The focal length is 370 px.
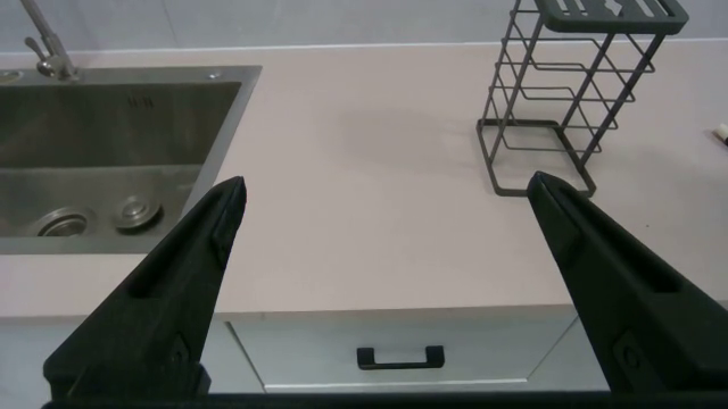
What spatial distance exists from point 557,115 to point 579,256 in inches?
21.06

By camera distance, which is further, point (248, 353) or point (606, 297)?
point (248, 353)

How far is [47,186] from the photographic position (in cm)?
69.1

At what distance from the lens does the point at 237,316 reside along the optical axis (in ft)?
1.06

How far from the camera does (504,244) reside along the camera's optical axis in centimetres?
37.4

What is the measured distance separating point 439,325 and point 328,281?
0.389 feet

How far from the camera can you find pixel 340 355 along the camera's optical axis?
411mm

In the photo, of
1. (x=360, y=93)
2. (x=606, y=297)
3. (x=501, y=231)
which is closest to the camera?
(x=606, y=297)

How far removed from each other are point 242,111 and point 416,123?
0.855 ft

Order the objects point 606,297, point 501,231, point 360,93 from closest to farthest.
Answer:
point 606,297
point 501,231
point 360,93

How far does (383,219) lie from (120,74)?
0.57 meters

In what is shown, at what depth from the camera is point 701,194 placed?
0.43m

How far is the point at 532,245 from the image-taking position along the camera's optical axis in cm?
37.2

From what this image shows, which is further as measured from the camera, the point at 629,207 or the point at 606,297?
the point at 629,207

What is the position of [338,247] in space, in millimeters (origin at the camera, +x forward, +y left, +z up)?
(373, 23, -37)

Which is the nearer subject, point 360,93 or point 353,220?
point 353,220

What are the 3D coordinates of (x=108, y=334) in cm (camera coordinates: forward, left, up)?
(6.8, 4.7, -2.3)

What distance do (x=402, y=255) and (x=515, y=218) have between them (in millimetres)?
137

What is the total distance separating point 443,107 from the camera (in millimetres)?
561

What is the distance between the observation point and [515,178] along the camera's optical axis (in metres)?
0.44

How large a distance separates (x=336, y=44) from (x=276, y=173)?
40.2 cm

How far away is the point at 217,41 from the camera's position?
2.355 feet

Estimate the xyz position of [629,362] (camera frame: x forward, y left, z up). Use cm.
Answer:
(7.9, -5.9, -3.3)
